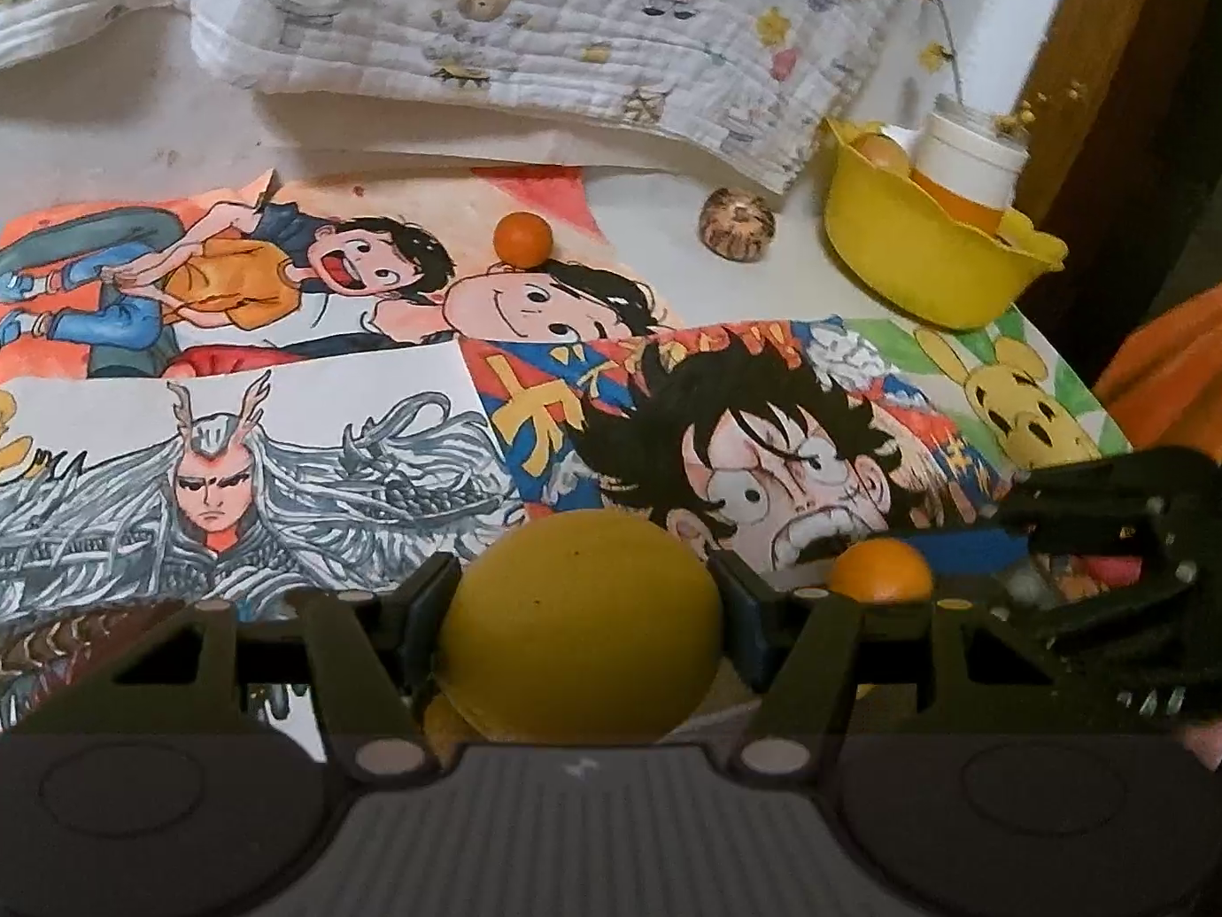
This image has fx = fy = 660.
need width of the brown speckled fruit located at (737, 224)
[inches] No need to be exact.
2
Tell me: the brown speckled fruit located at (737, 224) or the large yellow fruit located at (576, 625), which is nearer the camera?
large yellow fruit
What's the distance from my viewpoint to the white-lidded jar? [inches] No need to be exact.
15
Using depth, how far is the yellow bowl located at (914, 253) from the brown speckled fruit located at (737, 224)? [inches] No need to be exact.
5
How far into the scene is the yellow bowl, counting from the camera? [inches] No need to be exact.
16
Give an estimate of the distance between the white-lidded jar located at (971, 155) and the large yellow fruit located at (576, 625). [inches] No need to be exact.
17
